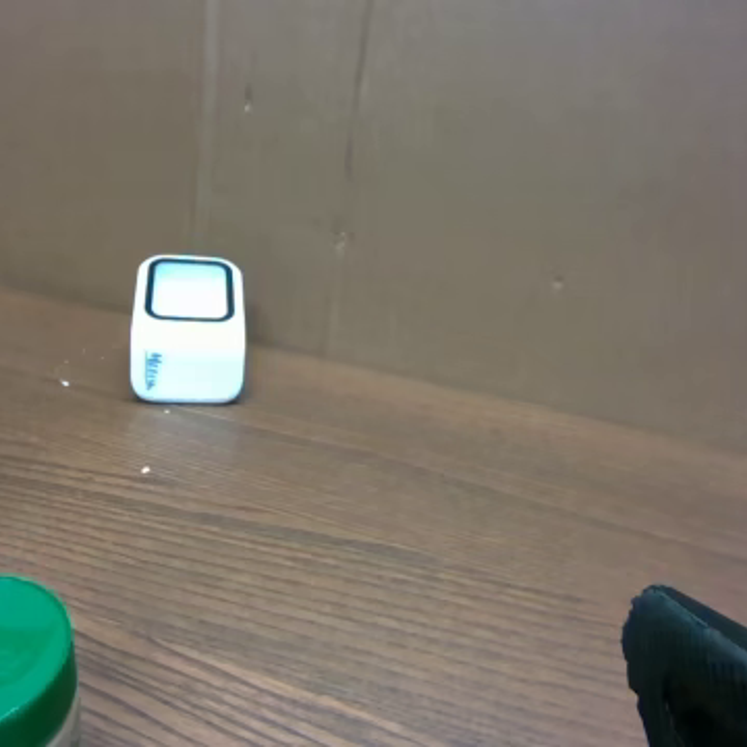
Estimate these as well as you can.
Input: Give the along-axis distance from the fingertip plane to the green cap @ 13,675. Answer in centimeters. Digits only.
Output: 7.5
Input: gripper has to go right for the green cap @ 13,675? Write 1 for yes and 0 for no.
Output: 0
